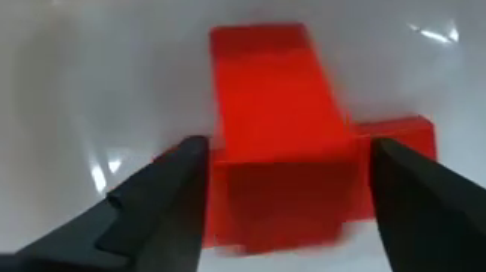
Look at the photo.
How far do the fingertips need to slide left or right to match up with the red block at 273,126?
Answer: 0.2 in left
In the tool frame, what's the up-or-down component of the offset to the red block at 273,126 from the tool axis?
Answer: 0.3 in up
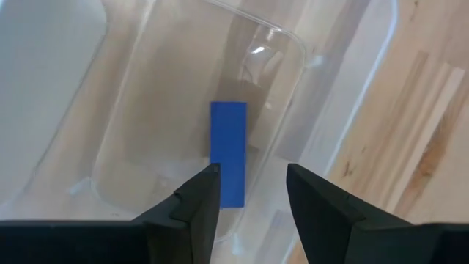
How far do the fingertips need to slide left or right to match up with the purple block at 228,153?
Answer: 0.6 in left
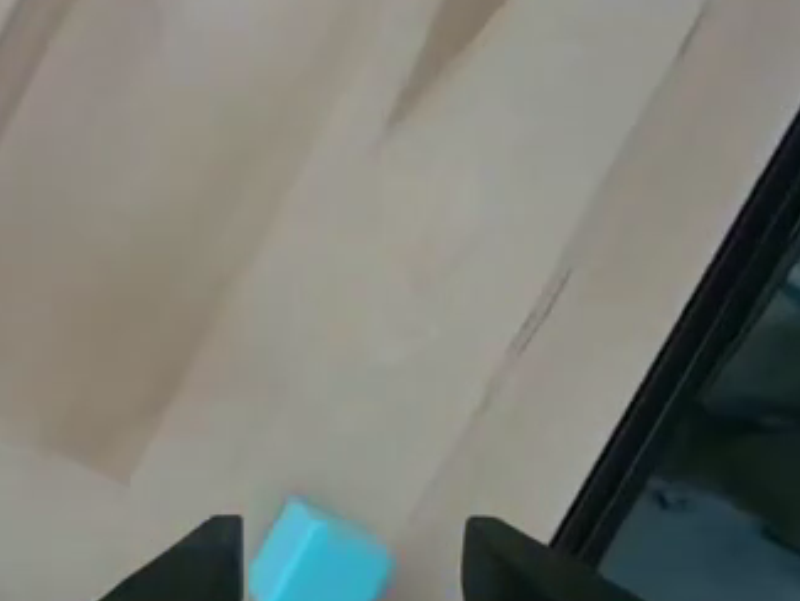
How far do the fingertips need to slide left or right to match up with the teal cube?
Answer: 0.1 in left
